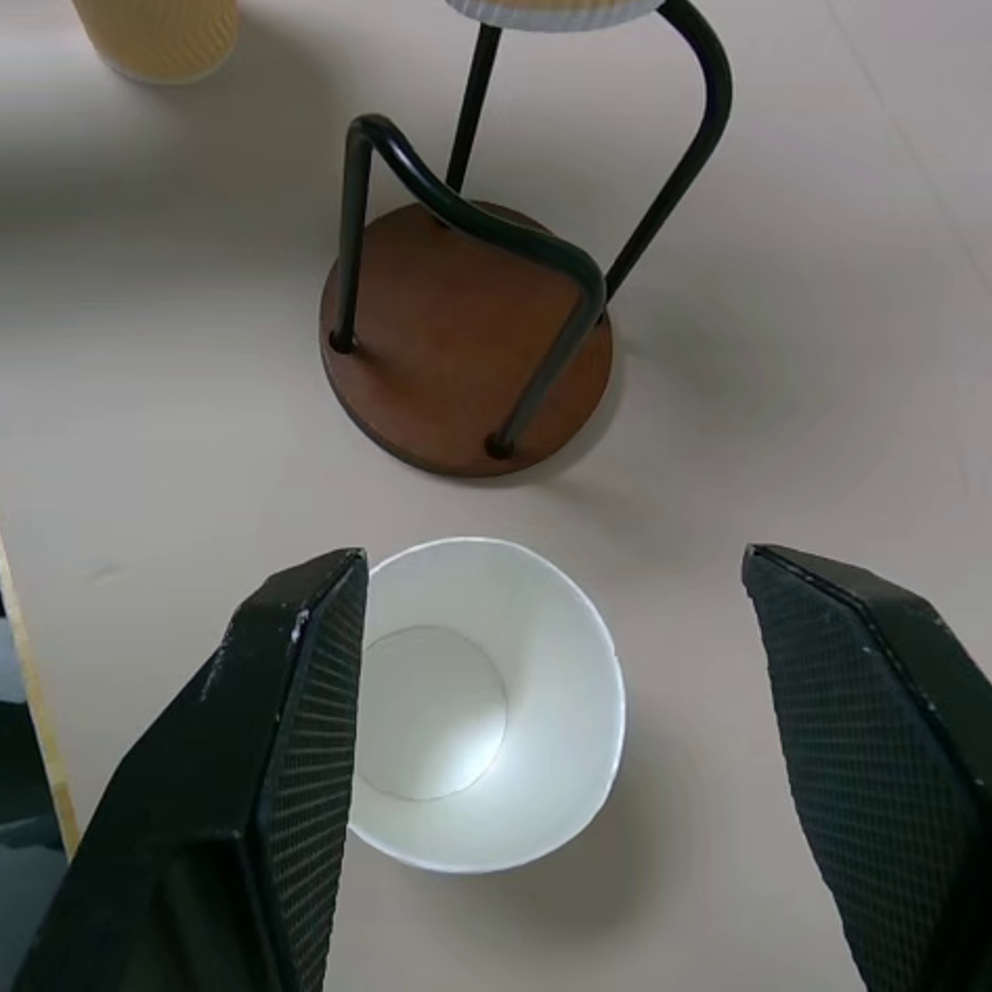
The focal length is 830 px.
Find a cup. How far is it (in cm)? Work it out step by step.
Location: (156, 32)
Opposite edges: (89, 34), (235, 34)
Size in the image = 235 - 89 = 146 px
Physical size: about 5.1 cm
Distance from the camera = focal length * physical size / size in the image = 830 * 5.1 / 146 = 29.0 cm
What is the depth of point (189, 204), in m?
0.296
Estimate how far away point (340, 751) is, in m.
0.082
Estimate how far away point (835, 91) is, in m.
0.367
